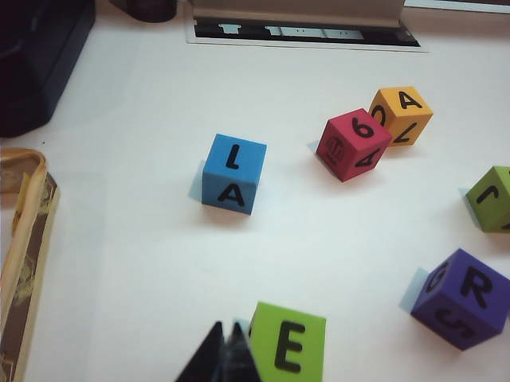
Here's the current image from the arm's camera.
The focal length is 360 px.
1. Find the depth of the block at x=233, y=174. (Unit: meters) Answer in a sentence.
The estimated depth of the block at x=233, y=174 from the camera is 0.321m.
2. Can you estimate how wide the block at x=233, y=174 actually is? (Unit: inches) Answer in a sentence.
The width of the block at x=233, y=174 is 2.0in.
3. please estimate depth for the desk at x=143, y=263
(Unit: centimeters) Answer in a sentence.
In camera coordinates, the desk at x=143, y=263 has a depth of 31.3cm.
